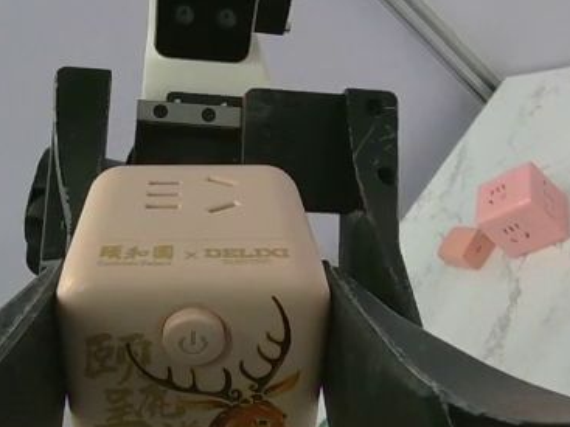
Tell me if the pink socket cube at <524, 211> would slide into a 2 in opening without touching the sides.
No.
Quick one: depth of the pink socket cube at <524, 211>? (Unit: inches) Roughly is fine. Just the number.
22
